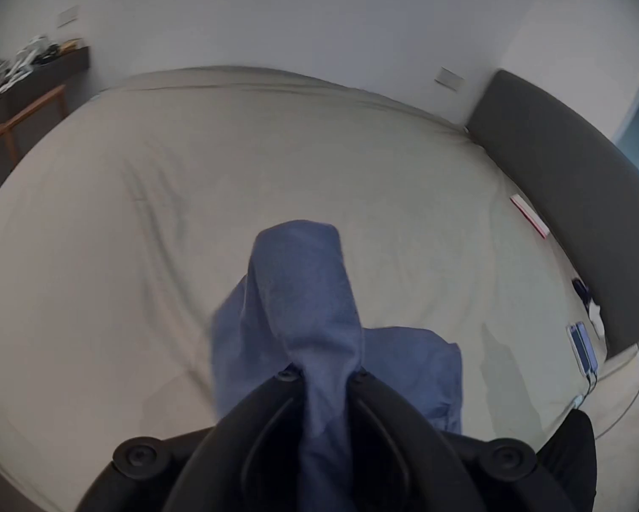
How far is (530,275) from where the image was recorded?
0.474m

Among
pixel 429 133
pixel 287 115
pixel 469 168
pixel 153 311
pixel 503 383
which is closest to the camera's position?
pixel 153 311

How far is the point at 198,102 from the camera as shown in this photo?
0.598 metres

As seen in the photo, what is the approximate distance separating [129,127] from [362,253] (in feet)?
2.225

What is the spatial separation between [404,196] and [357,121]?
38.4 centimetres

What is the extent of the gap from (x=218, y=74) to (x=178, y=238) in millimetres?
933

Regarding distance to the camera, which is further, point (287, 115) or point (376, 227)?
point (287, 115)

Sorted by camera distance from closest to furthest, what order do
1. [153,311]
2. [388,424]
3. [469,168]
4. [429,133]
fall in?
1. [388,424]
2. [153,311]
3. [469,168]
4. [429,133]

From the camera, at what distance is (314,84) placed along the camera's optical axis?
0.916 metres

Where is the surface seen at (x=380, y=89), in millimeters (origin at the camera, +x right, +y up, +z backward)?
(318, 887, -1061)

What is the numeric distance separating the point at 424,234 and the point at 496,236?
0.909ft

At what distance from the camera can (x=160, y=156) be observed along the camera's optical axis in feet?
1.330

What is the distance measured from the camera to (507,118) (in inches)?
34.68

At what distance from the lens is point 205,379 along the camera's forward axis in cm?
21.3

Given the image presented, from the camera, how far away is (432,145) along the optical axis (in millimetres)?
785

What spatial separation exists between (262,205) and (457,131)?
1301mm

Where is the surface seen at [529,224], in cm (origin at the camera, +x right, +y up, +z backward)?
(77.7, 11.9, -66.5)

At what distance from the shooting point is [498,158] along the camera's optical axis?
981mm

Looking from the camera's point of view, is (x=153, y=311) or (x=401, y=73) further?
(x=401, y=73)

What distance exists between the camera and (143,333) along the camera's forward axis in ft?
0.722

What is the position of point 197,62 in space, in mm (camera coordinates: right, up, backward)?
(-599, 935, -825)

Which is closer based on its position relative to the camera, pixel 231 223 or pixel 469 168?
pixel 231 223

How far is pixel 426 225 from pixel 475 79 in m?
1.299
